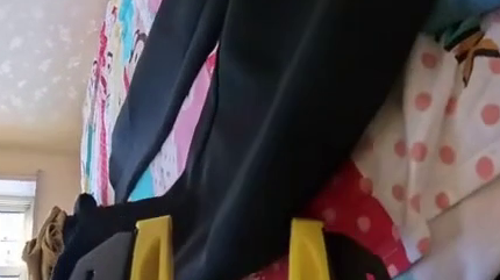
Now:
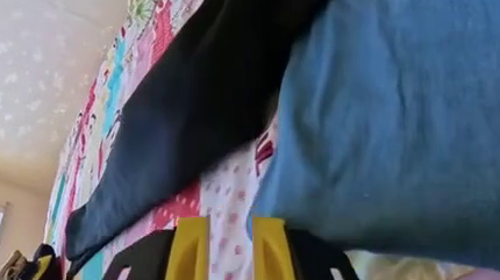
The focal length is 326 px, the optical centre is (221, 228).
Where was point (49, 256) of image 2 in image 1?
[88, 205]
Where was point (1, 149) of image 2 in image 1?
[21, 118]
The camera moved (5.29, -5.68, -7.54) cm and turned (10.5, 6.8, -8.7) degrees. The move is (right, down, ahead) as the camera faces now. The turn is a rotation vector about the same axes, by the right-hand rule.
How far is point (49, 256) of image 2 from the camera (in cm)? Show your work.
Same point in image 1: (88, 205)
Lens distortion: too large to triangulate
Depth by eye ~ 88.6 cm
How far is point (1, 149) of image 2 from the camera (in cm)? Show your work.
Same point in image 1: (21, 118)
Lens distortion: too large to triangulate
Depth by eye ~ 178.0 cm
